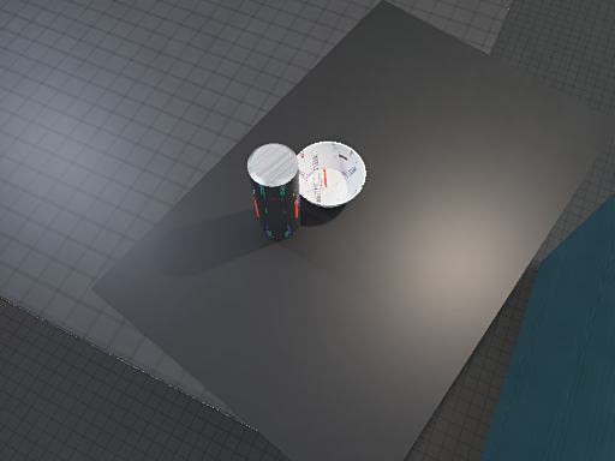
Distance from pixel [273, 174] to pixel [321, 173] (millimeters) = 163
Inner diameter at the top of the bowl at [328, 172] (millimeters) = 89
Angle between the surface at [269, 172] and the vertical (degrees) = 90
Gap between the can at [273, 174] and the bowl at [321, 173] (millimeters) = 5
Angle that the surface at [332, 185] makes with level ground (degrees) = 0
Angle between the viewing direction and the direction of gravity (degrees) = 26
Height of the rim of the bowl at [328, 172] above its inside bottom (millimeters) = 35
